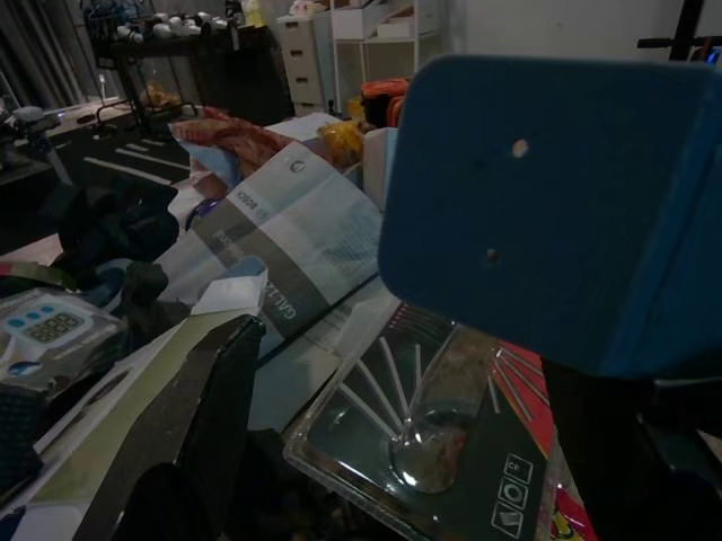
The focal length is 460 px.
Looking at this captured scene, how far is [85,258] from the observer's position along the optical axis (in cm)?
34.8

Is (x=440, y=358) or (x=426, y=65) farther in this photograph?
(x=440, y=358)

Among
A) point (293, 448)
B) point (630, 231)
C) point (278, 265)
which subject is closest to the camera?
point (630, 231)

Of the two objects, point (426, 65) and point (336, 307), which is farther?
point (336, 307)

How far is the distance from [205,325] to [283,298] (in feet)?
0.202

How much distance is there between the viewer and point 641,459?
6.5 centimetres

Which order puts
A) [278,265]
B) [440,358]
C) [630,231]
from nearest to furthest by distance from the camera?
[630,231], [440,358], [278,265]

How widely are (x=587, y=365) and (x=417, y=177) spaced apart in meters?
0.036

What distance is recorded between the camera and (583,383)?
0.077 metres

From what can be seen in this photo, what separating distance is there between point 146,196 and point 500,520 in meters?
0.352

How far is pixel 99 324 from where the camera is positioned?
0.269m

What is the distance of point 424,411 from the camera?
21.0 cm

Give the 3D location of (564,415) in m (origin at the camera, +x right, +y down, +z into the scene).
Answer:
(0.036, 0.027, 0.085)

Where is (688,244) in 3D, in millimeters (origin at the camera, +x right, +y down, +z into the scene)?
(39, -3, 57)

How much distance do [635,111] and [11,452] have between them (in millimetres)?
192

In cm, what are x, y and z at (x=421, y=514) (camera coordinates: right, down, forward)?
(2.1, 9.6, 17.9)

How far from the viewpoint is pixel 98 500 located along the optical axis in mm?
61

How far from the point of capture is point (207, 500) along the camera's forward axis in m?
0.071

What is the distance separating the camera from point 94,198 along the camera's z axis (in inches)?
14.22

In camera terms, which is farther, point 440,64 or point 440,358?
point 440,358

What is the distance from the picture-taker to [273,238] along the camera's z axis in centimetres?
31.7

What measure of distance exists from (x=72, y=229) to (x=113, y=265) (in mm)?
46
